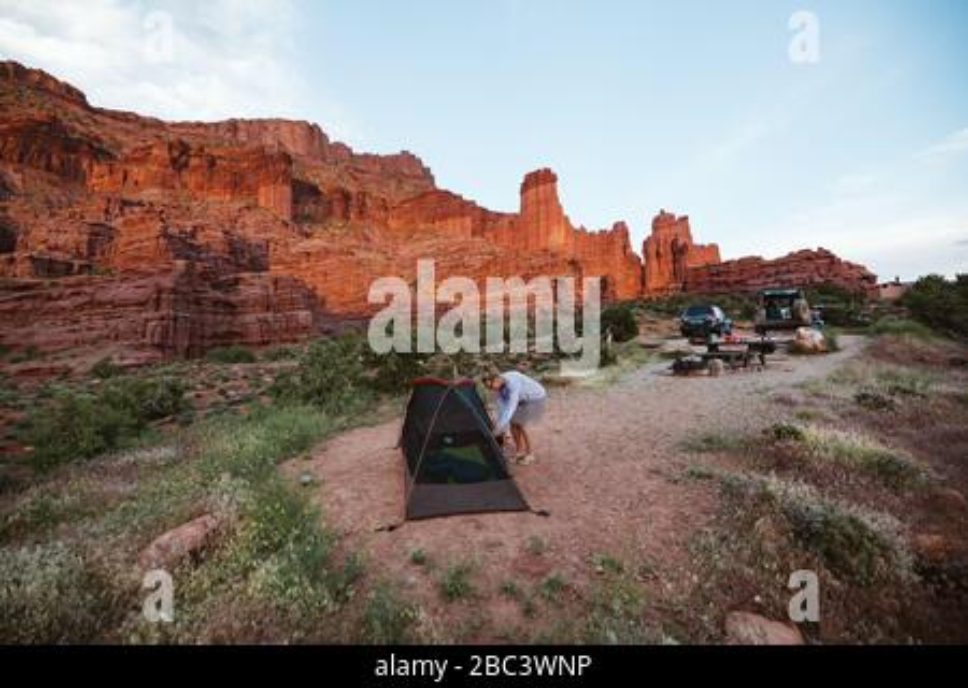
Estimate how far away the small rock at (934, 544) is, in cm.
457.0
